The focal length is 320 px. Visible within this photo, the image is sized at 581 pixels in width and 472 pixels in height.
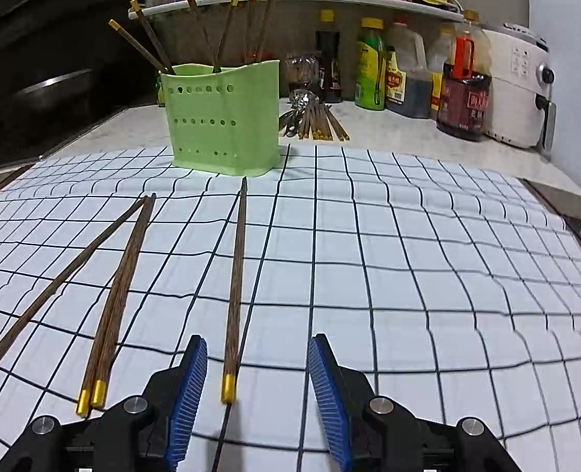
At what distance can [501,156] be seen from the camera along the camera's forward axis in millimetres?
542

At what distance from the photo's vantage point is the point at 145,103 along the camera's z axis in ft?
2.70

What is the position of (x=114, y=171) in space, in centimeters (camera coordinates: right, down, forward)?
(-25.1, -10.0, 40.3)

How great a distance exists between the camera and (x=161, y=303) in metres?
0.20

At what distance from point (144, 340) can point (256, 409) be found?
0.275 ft

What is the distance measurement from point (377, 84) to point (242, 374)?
0.74 m

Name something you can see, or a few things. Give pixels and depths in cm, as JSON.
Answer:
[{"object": "pale green perforated holder", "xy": [224, 117], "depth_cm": 33.8}]

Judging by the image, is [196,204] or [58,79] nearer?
[196,204]

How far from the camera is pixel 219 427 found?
0.13 m

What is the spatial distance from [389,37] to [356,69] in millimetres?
128

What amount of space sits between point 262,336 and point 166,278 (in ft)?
0.30

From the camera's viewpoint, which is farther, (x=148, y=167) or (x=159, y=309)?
(x=148, y=167)

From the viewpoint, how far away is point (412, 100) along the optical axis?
2.230 feet

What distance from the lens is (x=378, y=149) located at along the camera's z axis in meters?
0.48

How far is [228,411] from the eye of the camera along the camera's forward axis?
143mm

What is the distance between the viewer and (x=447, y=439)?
0.06 metres

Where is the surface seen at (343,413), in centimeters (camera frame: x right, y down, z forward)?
(1.5, 4.6, 7.3)

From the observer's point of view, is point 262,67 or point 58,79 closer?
point 262,67
